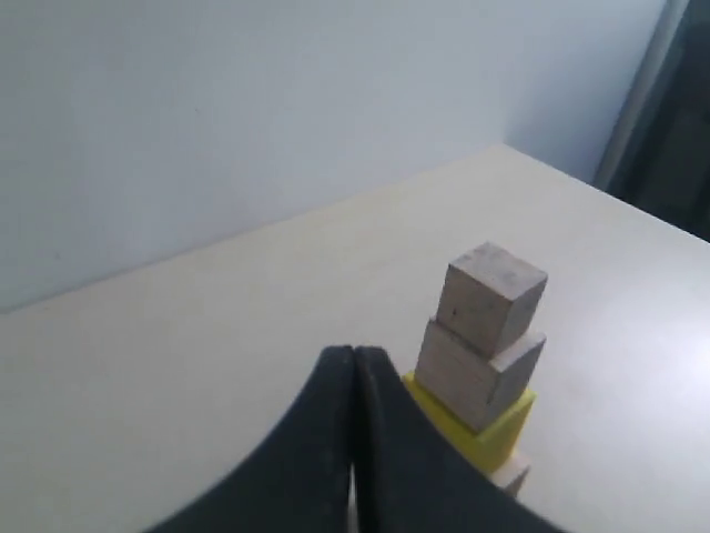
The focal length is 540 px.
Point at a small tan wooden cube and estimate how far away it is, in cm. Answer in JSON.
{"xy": [492, 293], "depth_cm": 26.4}
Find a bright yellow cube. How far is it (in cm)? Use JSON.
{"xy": [486, 449], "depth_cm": 32.1}
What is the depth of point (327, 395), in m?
0.093
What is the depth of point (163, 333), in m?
0.540
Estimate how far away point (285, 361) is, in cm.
53.1
